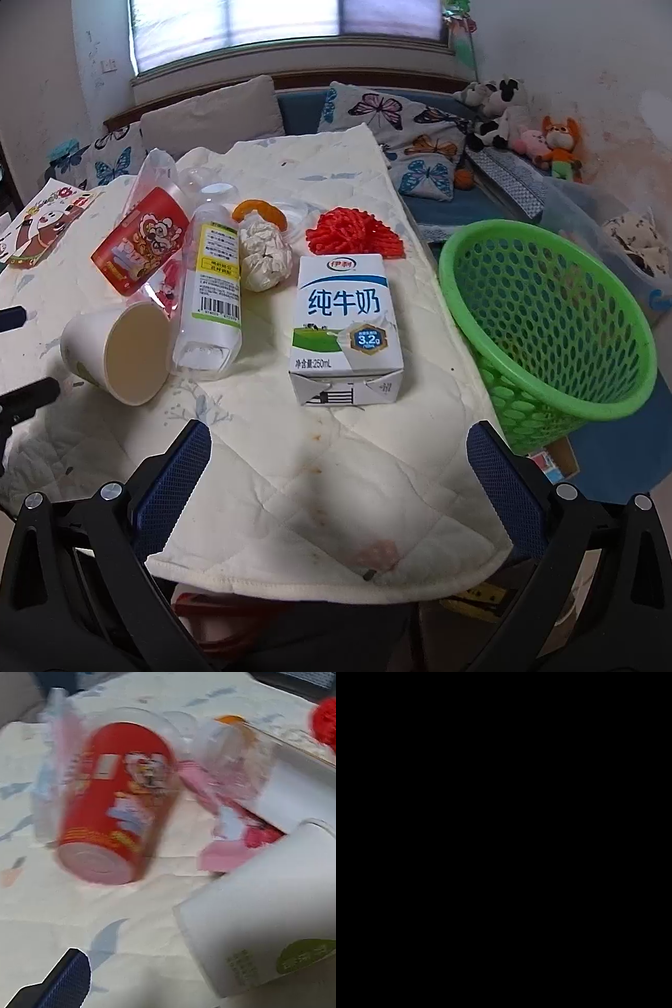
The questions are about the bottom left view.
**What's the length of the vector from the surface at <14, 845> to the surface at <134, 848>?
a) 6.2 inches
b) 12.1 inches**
a

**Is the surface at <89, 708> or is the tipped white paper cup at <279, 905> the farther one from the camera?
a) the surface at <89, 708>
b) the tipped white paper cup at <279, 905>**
a

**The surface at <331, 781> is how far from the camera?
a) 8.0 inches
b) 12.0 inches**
a

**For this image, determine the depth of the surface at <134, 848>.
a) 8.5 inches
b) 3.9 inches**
a

